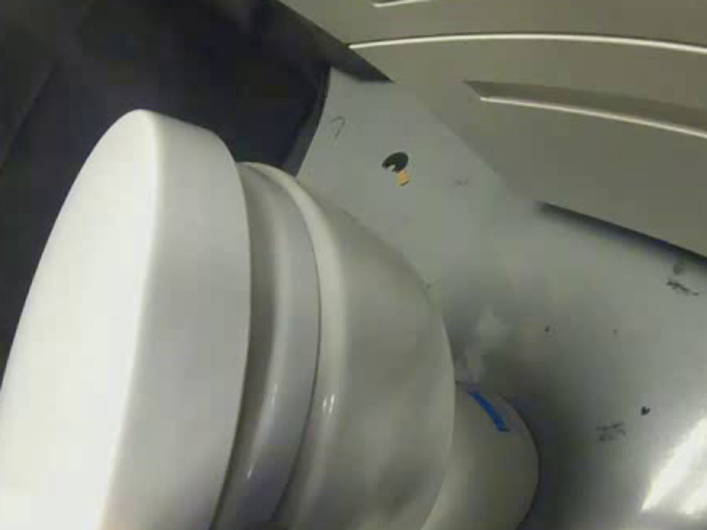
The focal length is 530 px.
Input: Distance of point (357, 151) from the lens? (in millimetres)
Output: 777 millimetres
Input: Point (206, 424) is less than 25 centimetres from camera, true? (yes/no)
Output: yes
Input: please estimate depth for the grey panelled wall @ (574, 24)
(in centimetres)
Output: 21.6 centimetres
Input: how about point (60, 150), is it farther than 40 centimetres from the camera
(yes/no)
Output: yes
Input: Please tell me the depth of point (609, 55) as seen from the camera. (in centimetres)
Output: 22.4 centimetres
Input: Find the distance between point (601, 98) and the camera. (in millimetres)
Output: 271 millimetres
